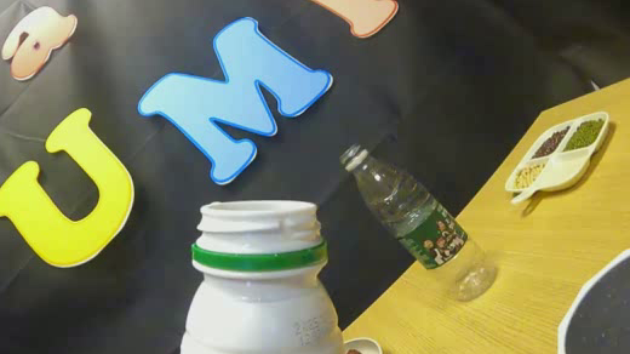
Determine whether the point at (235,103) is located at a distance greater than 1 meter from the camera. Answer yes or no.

No.

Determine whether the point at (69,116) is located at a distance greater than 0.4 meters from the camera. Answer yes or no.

Yes.

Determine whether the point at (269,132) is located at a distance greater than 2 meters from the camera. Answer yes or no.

No.

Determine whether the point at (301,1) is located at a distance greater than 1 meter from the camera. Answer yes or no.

No.

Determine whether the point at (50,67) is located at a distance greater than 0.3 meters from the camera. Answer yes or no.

Yes.

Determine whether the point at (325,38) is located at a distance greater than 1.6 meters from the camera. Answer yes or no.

No.

